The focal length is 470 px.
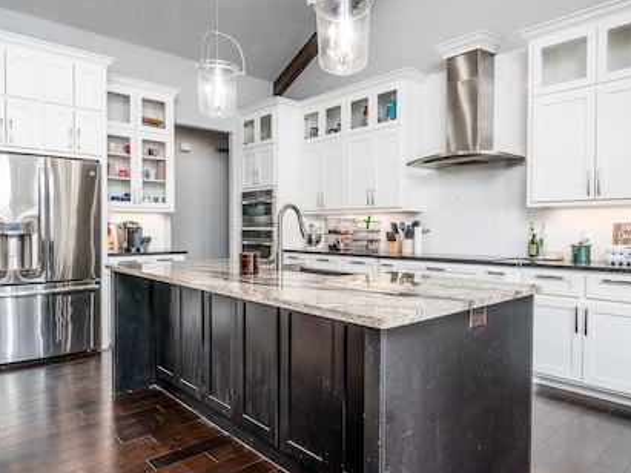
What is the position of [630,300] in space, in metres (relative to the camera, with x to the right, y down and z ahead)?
(2.05, 0.41, 3.05)

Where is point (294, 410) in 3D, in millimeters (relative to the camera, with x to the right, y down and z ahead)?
(-98, 793, 2154)

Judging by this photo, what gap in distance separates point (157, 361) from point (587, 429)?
282 centimetres

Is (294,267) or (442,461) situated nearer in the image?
(442,461)

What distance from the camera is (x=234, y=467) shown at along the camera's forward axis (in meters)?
2.31

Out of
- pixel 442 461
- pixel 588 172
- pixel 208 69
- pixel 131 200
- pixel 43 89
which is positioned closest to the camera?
pixel 442 461

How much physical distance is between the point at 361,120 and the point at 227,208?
10.1 ft

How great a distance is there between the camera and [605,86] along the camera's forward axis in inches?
133

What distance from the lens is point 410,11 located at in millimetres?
5223

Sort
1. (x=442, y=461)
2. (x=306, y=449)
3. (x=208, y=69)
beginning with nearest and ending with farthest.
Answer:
(x=442, y=461), (x=306, y=449), (x=208, y=69)

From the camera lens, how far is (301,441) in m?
2.13

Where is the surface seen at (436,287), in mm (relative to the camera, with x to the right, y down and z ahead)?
(521, 219, 2011)

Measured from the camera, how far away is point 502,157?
13.6ft

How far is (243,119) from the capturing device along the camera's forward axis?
253 inches

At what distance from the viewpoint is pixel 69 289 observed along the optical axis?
426 cm

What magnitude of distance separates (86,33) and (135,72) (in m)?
0.64

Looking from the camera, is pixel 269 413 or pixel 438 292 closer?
pixel 438 292

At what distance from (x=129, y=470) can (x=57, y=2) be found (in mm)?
4583

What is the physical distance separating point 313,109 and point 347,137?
751 millimetres

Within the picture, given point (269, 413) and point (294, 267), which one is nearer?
point (269, 413)

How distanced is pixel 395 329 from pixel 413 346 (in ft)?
0.40

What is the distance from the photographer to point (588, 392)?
11.0 ft

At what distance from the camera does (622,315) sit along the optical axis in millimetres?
3079
